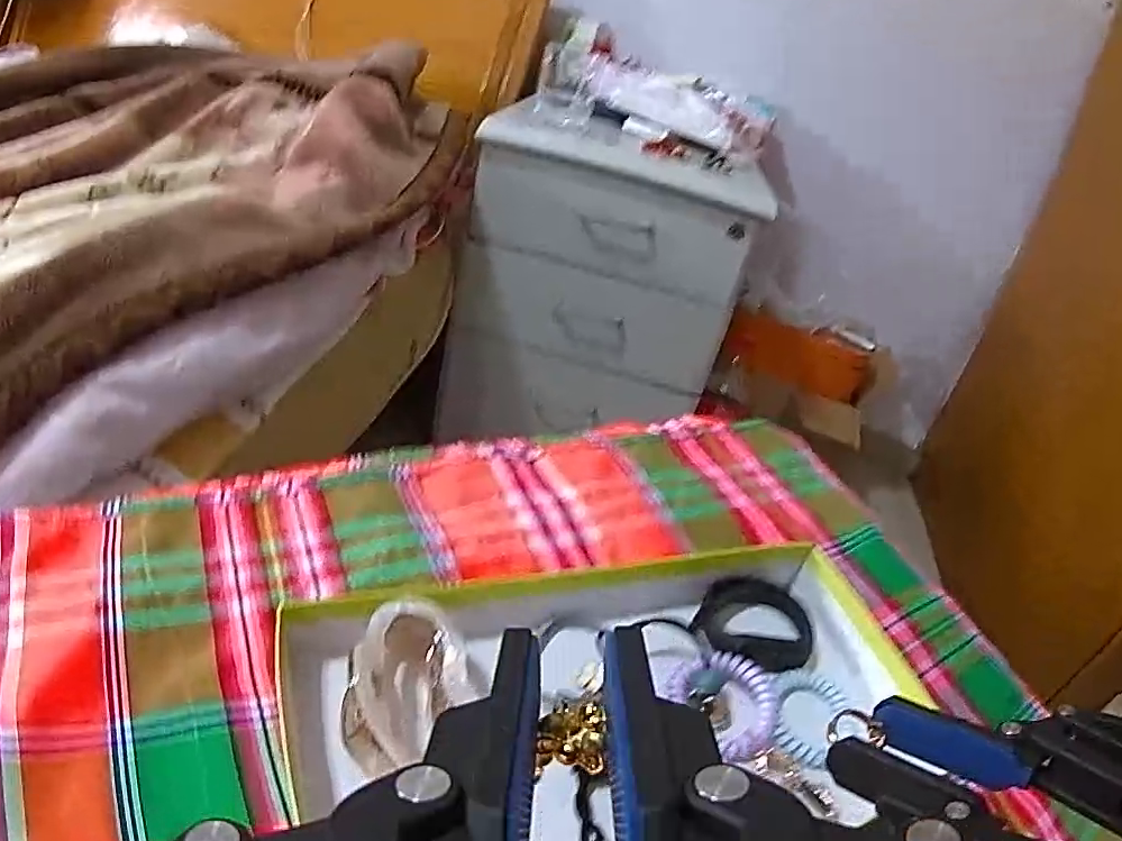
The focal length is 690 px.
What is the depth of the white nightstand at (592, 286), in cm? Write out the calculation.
Real span ≈ 38.2 cm
Endpoints: (460, 267), (731, 307)
Span in pixels = √((731 - 460)² + (307 - 267)²) = 274 px
Distance from the camera = focal length × real span / span in pixels = 690 × 38.2 / 274 = 96.2 cm
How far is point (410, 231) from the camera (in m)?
0.849
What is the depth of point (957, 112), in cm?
105.7
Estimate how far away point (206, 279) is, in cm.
49.6
